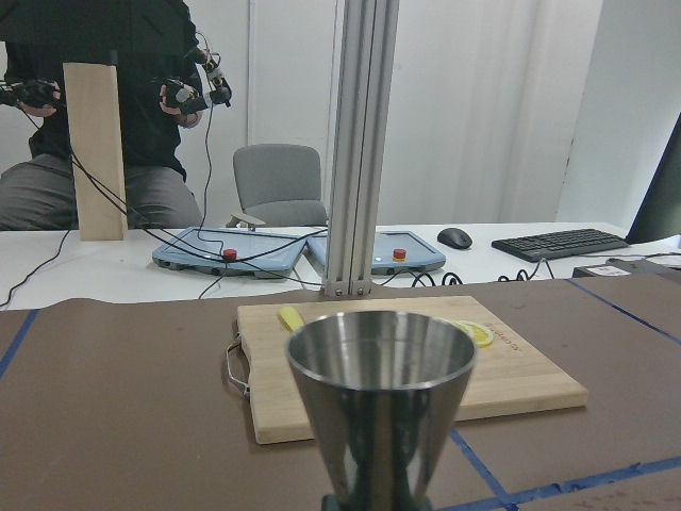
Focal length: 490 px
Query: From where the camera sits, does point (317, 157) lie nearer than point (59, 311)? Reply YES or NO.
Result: NO
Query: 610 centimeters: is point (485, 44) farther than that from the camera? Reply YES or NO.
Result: NO
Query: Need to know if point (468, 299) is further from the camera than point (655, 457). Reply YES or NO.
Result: YES
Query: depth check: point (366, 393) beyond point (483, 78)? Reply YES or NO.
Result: NO
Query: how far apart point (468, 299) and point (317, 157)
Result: 164.2 centimeters
